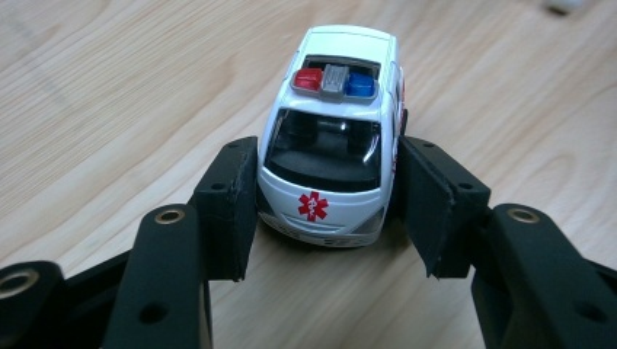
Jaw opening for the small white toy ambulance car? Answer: Approx. 3.7 cm.
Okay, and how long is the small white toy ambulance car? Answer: Approx. 6.8 cm.
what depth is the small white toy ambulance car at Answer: Approx. 8.7 cm.
